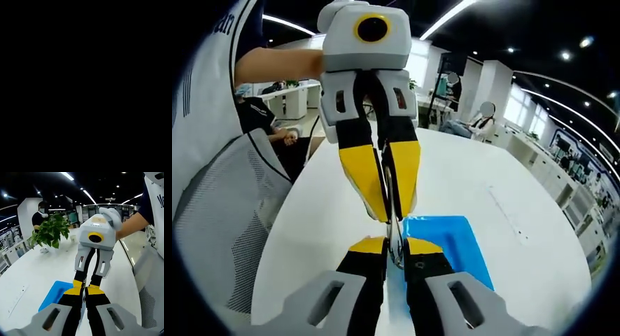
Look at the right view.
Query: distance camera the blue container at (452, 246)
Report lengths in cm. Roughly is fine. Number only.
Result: 24
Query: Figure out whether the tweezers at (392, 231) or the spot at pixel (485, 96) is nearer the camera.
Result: tweezers at (392, 231)
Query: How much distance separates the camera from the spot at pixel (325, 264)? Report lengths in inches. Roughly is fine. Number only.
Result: 7
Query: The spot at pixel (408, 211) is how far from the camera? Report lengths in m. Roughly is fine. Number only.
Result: 0.09
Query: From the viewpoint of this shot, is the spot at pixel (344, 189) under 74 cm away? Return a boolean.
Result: true
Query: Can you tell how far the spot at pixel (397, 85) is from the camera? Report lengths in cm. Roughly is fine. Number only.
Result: 11
